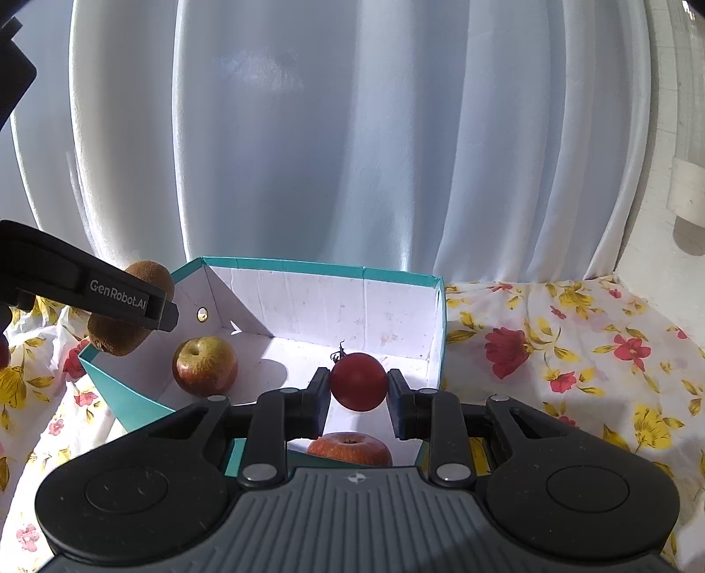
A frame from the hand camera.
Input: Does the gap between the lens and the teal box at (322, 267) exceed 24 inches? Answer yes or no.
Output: no
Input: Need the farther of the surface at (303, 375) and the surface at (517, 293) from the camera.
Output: the surface at (517, 293)
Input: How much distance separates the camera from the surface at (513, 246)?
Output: 17.9 inches
